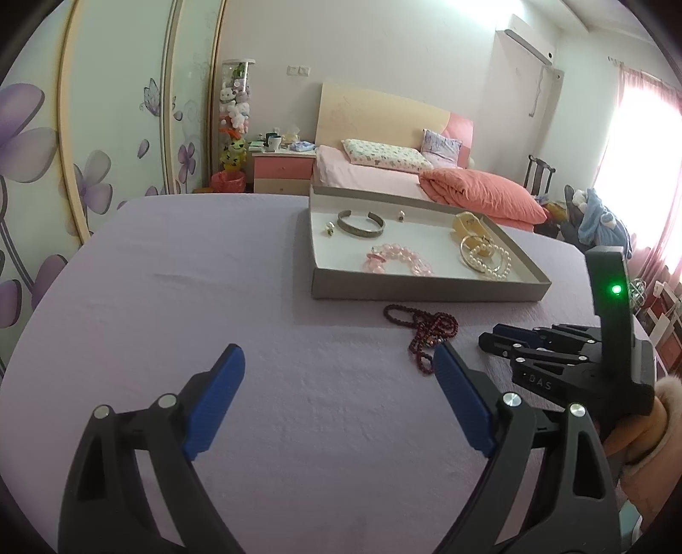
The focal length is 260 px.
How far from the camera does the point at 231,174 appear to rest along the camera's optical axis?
177.3cm

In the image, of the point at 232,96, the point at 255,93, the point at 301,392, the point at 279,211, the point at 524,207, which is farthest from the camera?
the point at 255,93

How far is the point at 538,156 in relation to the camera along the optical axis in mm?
2235

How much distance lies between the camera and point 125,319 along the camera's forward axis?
0.581 ft

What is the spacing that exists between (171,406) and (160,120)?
147.5 cm

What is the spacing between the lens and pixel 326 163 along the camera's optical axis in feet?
5.361

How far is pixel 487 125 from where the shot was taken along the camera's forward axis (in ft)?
6.743

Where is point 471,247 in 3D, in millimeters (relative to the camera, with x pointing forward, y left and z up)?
(367, -203, 47)

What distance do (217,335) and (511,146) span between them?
3.280 metres

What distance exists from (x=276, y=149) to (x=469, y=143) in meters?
1.833

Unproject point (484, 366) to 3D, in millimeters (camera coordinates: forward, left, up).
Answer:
(205, -132, -81)

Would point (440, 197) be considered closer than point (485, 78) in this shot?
Yes

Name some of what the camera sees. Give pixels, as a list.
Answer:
- fuzzy cuff [657, 450]

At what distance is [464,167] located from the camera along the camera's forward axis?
2214mm

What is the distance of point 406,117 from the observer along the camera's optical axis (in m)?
1.909

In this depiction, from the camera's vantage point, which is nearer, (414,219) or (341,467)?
(341,467)

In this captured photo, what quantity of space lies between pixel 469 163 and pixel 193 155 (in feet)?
8.017

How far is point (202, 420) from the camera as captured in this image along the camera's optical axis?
0.066 m
